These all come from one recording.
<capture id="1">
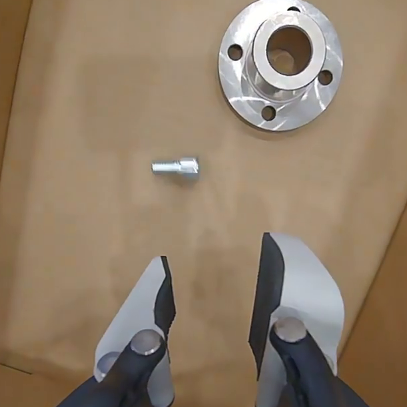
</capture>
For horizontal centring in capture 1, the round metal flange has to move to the left.
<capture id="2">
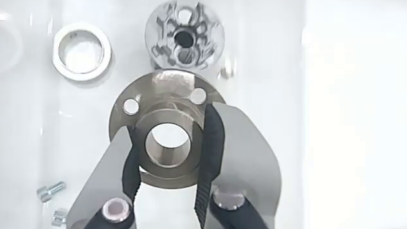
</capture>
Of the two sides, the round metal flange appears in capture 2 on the left.
